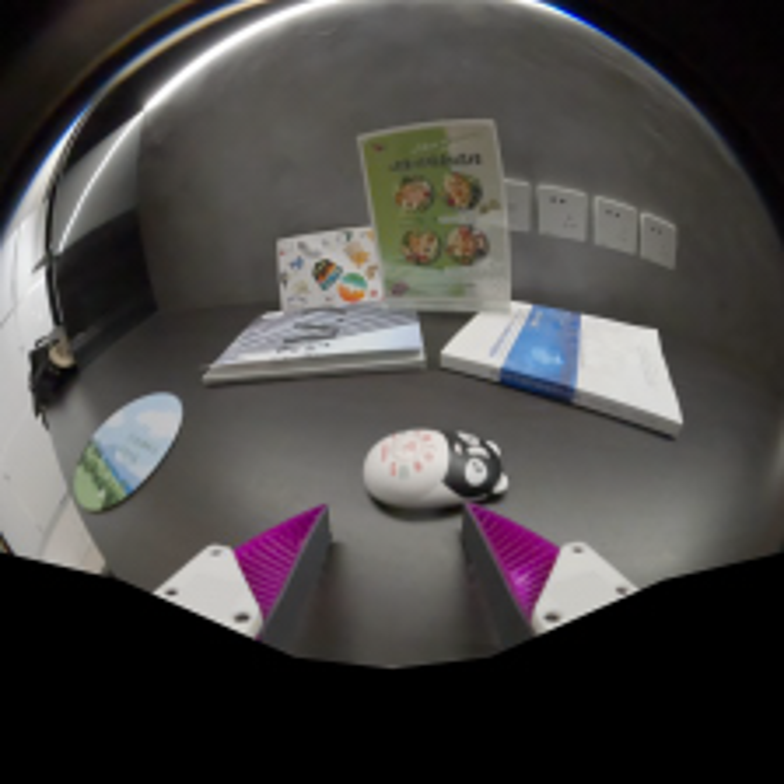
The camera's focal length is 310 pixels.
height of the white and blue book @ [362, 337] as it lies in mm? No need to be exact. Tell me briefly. The white and blue book @ [362, 337] stands 24 mm high.
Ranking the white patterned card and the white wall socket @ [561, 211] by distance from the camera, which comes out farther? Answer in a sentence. Checking the white patterned card against the white wall socket @ [561, 211], the farther from the camera turns out to be the white patterned card.
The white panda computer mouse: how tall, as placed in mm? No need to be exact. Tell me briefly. The white panda computer mouse stands 34 mm high.
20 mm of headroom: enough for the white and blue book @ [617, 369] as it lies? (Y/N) N
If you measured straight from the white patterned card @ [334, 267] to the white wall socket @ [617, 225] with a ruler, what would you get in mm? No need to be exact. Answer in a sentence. The vector from the white patterned card @ [334, 267] to the white wall socket @ [617, 225] has a length of 528 mm.
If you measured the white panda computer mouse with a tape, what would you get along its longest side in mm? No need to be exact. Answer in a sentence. The true length of the white panda computer mouse, not its pixel size, is 97 mm.
